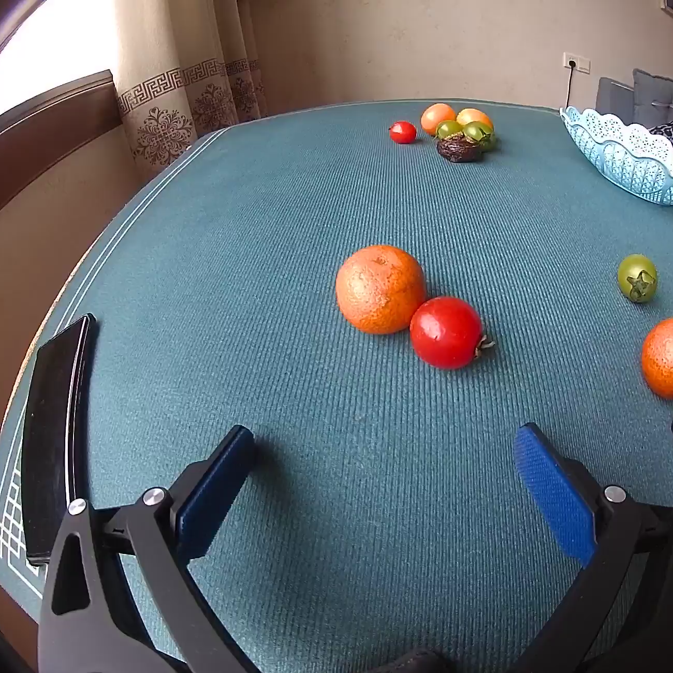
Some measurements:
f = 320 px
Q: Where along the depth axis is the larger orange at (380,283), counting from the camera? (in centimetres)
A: 12.2 centimetres
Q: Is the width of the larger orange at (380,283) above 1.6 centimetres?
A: Yep
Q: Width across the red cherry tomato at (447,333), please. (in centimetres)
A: 2.7 centimetres
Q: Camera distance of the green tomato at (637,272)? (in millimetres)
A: 133 millimetres
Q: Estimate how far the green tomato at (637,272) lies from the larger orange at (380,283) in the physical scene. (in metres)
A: 0.144 metres
